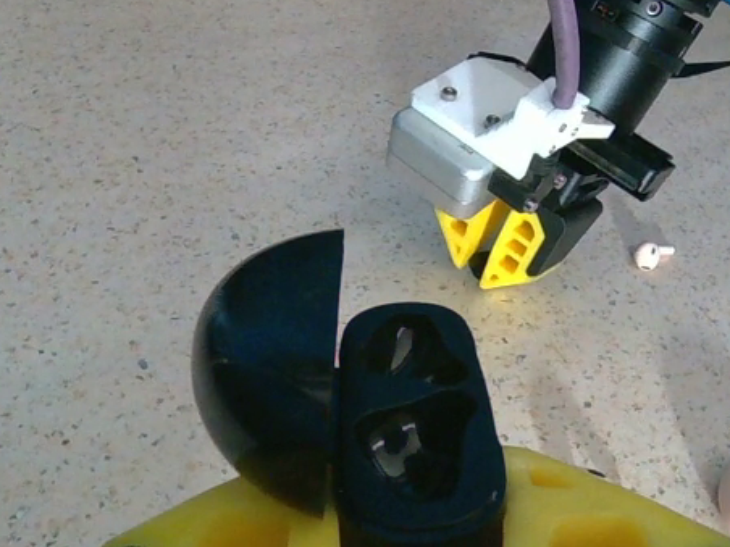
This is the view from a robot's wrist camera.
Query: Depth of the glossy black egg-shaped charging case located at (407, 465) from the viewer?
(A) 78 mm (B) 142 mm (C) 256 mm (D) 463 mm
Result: (A) 78 mm
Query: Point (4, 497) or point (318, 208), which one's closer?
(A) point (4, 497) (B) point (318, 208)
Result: (A) point (4, 497)
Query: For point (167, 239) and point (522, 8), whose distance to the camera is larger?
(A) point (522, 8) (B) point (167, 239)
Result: (A) point (522, 8)
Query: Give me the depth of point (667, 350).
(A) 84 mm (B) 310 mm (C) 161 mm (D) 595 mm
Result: (B) 310 mm
